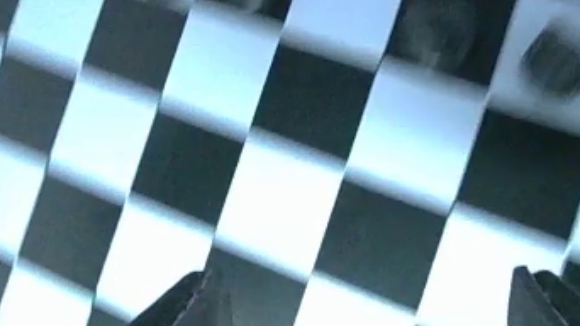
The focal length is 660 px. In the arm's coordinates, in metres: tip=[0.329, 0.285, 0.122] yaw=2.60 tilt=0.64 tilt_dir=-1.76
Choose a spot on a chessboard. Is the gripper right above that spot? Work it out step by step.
Chessboard: pixel (178, 67)
Where the gripper would land: (448, 249)
Offset right in the image ≈ -0.082 m
Offset up in the image ≈ 0.052 m
Image right, in the arm's axes = (cos(yaw), sin(yaw)) = (cos(2.60), sin(2.60)) = (-0.857, 0.516)
Image up, in the arm's axes = (-sin(yaw), cos(yaw)) = (-0.516, -0.857)
Move = offset right × image right + offset up × image up = -0.082 × (-0.857, 0.516) + 0.052 × (-0.516, -0.857) = (0.043, -0.087) m
New position = tip + move = (0.329, 0.285) + (0.043, -0.087) = (0.372, 0.198) m
Distance to move = √(0.043² + (-0.087)²) = 0.097 m
Lined up (within 0.02 m)? 0.097 ≥ 0.02, so no
